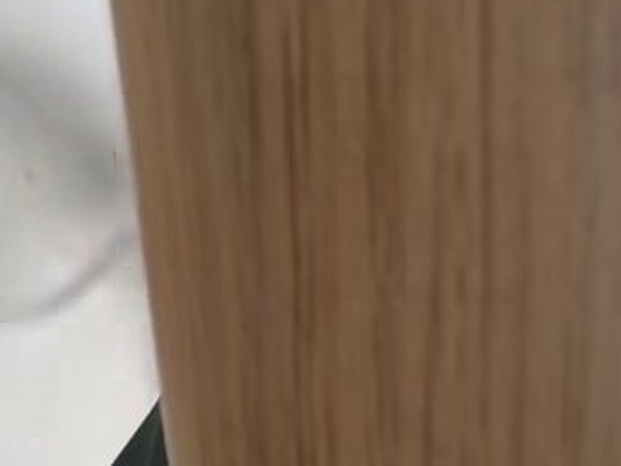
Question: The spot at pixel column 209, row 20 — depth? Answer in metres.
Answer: Approx. 0.053 m.

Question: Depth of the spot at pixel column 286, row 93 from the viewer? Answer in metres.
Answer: Approx. 0.054 m.

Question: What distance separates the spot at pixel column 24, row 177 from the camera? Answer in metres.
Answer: Approx. 0.267 m.

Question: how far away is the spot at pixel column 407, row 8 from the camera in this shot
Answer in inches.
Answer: Approx. 2.1 in.

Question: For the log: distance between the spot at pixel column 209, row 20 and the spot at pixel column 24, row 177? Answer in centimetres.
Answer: Approx. 23.8 cm.

